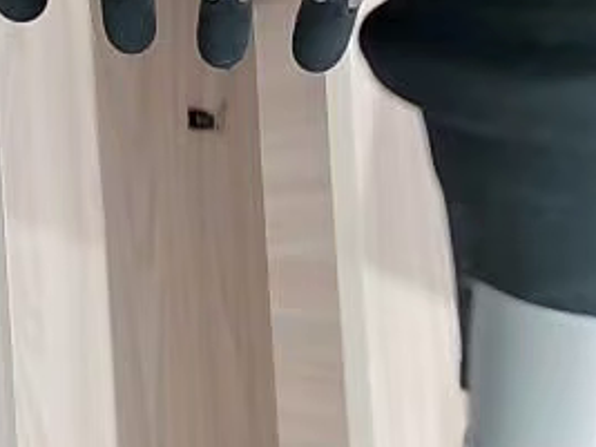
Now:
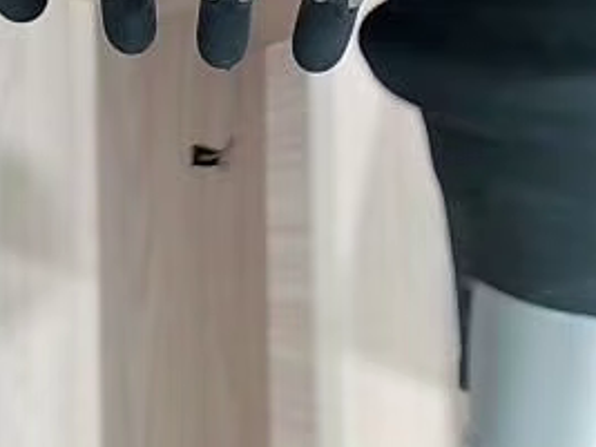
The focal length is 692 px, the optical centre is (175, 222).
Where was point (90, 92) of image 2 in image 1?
[88, 61]
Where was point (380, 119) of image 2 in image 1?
hidden
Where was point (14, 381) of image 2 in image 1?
[30, 346]
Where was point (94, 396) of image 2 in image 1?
[108, 359]
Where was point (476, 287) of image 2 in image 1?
on the gripper
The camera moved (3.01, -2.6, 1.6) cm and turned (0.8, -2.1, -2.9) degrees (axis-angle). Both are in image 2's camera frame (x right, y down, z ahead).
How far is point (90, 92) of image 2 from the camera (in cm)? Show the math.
Same point in image 1: (88, 61)
Lens distortion: small
Corrected for the turn = (88, 61) rotated by (-0.8, 2.1, 2.9) degrees = (122, 68)
Shift in x = 122 - 90 = 32 px
Pixels from centre = 122 - 175 = -53 px
Depth = (focal length * move right - pixels from centre * move ahead) / shift = (692 * 3.01 - (-53) * 1.6) / 32 = (2082.92 - (-84.8)) / 32 = 2167.72 / 32 = 67.7 cm
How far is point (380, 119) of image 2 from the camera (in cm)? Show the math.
Same point in image 1: hidden, so can't triangulate
Estimated depth ~ 34.3 cm
